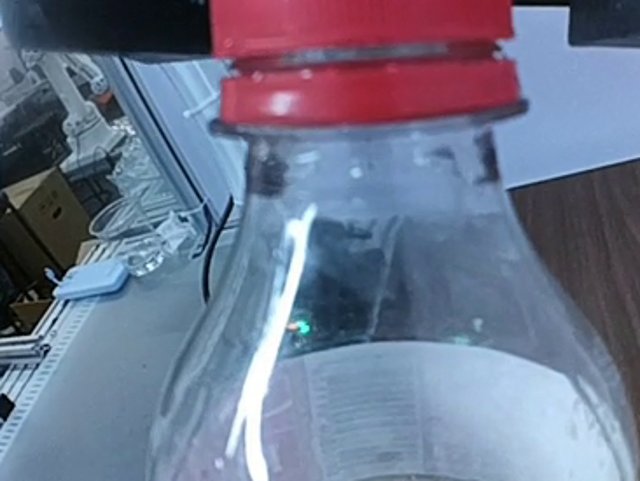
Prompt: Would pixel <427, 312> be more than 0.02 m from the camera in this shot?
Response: yes

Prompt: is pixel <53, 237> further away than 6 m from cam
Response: no

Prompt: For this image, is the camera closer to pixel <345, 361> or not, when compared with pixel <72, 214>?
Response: yes

